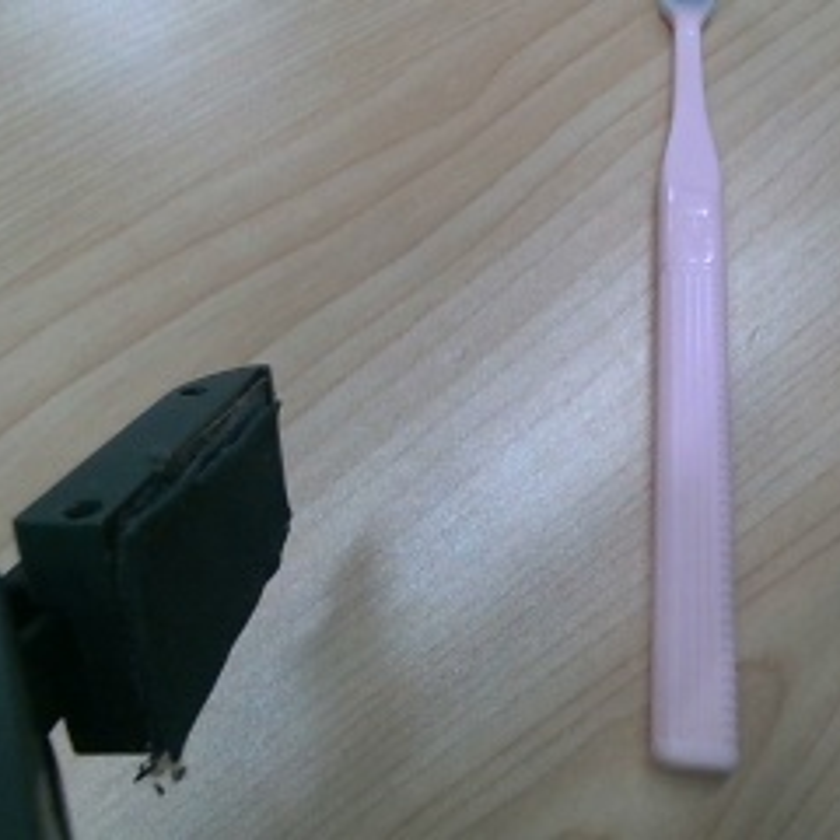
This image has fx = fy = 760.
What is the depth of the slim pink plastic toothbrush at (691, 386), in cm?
13.0
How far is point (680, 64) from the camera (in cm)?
17.1
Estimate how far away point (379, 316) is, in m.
0.145
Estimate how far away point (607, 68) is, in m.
0.172
